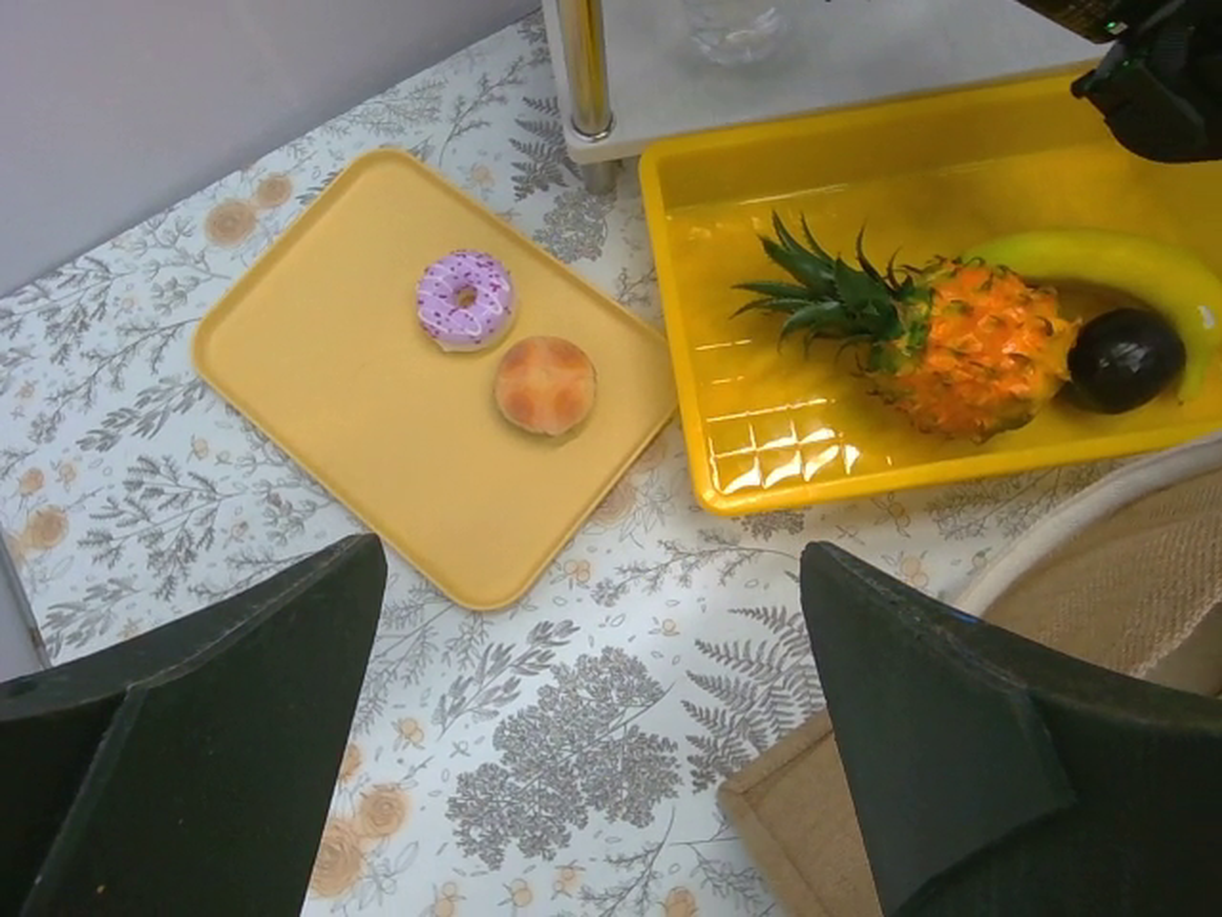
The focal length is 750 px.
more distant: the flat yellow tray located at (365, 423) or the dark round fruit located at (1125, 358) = flat yellow tray
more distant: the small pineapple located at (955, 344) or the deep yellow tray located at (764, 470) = deep yellow tray
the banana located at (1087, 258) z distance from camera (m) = 0.439
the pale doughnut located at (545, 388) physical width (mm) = 65
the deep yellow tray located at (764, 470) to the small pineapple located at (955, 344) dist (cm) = 13.7
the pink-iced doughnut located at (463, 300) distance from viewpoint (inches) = 19.9
